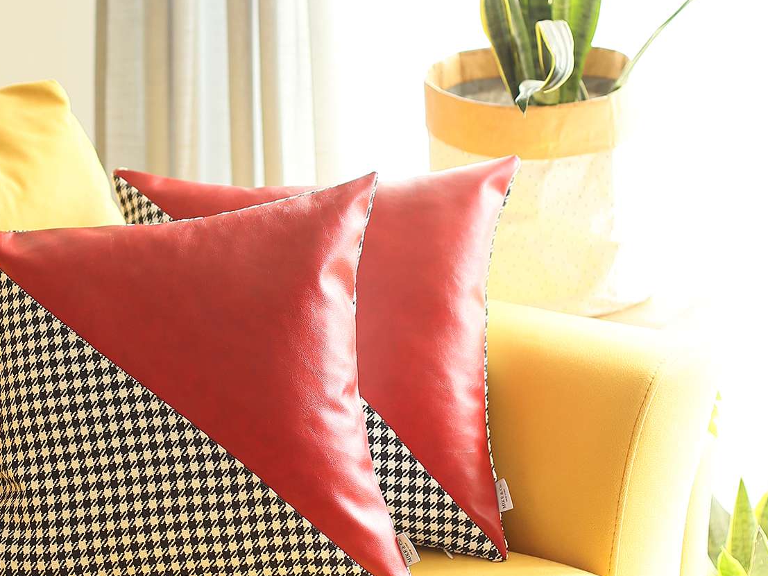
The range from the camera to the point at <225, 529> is 74.0 in.
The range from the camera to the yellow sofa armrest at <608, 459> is 80.7 in.
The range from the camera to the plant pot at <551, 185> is 99.3 in.
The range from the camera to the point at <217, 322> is 75.4 in.
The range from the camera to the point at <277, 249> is 76.5 in.
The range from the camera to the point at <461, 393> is 81.6 in.
